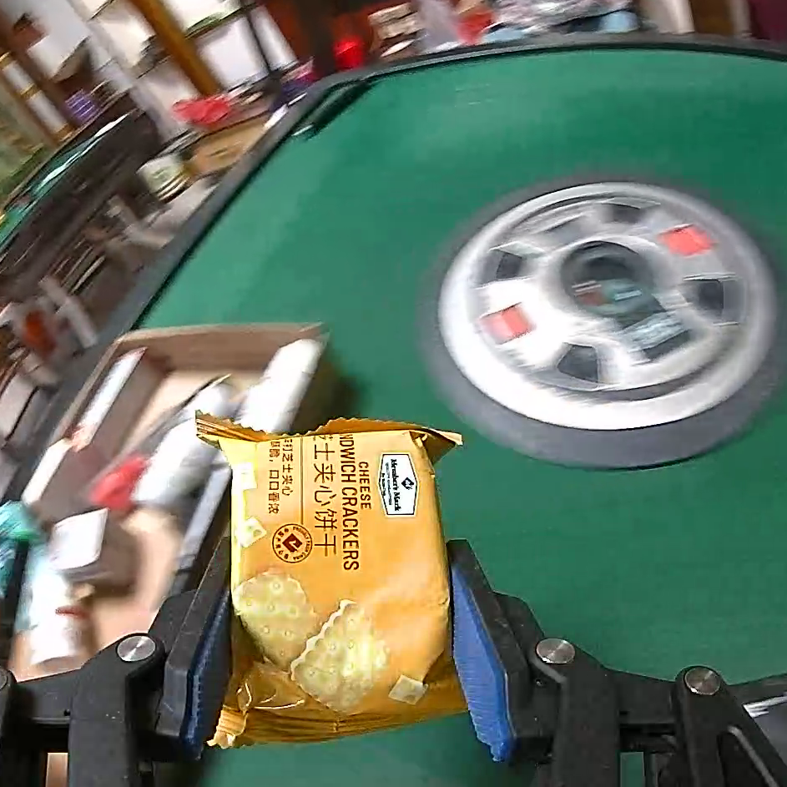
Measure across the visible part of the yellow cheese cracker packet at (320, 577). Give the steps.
True size ≈ 4.6 cm
Endpoints: (229, 582), (448, 572)
Apparent size = sqrt((448 - 229)^2 + (582 - 572)^2) = 219 px
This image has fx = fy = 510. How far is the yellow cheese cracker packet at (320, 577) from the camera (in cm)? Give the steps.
Distance from the camera = focal length * true size / apparent size = 510 * 4.6 / 219 = 10.7 cm
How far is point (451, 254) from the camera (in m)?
0.312
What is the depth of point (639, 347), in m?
0.217
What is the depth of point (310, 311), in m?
0.343
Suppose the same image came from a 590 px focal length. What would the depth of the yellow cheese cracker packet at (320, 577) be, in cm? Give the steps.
Distance from the camera = focal length * true size / apparent size = 590 * 4.6 / 219 = 12.4 cm
